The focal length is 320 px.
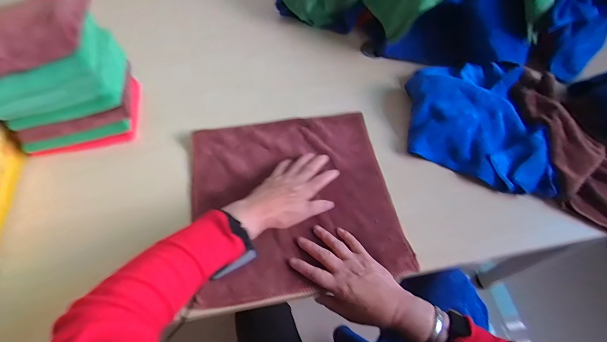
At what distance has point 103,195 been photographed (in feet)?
2.060

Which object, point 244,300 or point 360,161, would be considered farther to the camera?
point 360,161

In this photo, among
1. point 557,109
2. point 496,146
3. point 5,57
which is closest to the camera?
point 5,57

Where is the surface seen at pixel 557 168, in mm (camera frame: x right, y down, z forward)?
(459, -4, 572)

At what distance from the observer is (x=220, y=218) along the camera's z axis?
0.385 m

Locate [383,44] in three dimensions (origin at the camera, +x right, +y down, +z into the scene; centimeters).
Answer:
(18.4, -28.8, 72.4)

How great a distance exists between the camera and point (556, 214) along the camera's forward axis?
0.553 m

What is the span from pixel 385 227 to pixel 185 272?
0.996 feet

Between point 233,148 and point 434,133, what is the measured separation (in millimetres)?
369

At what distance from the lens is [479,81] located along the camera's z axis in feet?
2.078

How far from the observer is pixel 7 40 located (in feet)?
1.392

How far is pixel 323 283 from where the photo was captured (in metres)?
0.438

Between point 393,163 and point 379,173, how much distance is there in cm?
3.8

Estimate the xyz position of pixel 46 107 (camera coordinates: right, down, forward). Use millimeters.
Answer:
(-390, -96, 479)

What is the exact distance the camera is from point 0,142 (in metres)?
0.516

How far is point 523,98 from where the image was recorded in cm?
63.3

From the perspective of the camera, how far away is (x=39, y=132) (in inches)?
20.42

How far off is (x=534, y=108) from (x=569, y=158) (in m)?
0.119

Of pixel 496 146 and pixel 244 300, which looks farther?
pixel 496 146

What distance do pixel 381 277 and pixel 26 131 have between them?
0.600m

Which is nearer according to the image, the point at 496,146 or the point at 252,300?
the point at 252,300

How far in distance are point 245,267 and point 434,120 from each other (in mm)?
421

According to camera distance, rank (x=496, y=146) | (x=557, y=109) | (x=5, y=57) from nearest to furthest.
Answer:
1. (x=5, y=57)
2. (x=496, y=146)
3. (x=557, y=109)
